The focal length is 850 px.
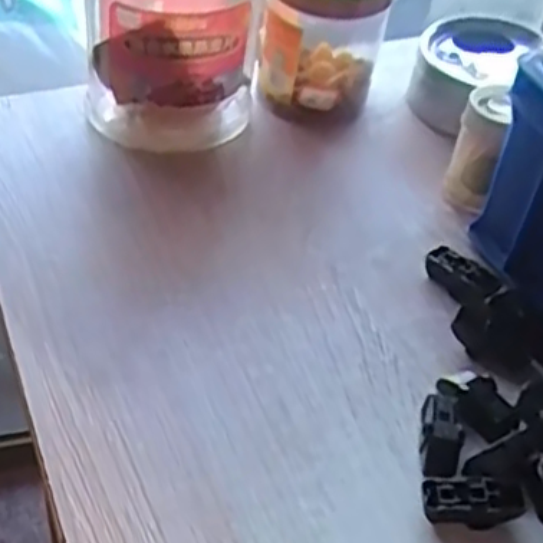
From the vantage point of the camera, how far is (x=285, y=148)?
62.1 cm

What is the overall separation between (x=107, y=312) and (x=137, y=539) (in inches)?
6.13

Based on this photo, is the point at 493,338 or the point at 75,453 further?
the point at 493,338

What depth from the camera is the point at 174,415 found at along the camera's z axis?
0.439 meters

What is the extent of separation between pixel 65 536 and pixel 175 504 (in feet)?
0.178

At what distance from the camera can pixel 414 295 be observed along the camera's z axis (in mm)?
523

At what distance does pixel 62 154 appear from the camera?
1.980 ft

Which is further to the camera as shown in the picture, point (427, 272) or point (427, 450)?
point (427, 272)

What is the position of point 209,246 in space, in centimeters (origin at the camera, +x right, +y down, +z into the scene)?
(-4.1, -1.6, 55.1)

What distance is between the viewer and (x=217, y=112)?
1.982 feet

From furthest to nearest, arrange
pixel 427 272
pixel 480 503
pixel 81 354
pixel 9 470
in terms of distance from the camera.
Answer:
pixel 9 470 > pixel 427 272 > pixel 81 354 > pixel 480 503

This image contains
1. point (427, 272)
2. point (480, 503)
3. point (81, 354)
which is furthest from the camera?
point (427, 272)

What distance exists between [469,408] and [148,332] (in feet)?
0.597

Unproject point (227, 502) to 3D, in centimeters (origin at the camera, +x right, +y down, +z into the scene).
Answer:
(-2.1, 11.1, 40.4)

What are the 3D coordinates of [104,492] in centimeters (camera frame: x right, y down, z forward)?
(-8.1, 10.7, 40.2)

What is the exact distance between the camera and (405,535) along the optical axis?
404 mm

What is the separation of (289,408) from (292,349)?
0.042 m

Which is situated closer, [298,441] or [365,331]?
[298,441]

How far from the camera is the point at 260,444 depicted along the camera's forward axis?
1.418ft

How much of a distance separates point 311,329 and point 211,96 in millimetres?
187

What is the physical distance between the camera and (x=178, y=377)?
461mm

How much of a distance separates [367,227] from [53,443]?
0.828ft

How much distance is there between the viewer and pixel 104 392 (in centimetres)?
44.5
